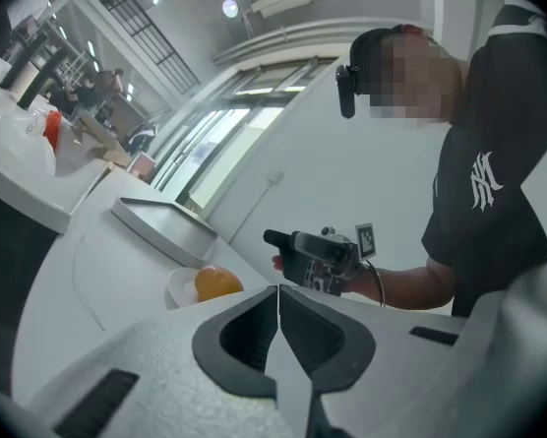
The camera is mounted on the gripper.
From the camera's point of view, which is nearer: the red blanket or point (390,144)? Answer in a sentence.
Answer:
I can't find the red blanket in this picture.
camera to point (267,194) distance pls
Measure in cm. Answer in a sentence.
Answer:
The estimated depth of point (267,194) from the camera is 94.4 cm.
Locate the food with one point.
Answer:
(216,282)
